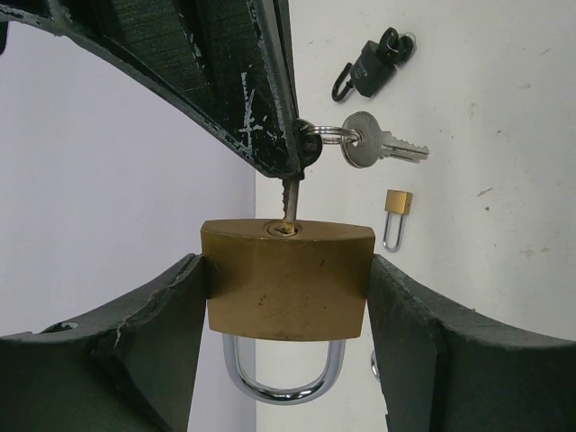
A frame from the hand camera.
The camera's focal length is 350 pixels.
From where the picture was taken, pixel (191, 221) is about 687 mm away.
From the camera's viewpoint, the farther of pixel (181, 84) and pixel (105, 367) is pixel (181, 84).
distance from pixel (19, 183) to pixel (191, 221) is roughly 280 mm
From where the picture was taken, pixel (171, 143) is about 689 mm away.
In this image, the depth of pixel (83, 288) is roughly 578 mm.
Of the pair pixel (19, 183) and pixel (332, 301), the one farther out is pixel (19, 183).
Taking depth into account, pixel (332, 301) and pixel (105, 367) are 89 mm apart.
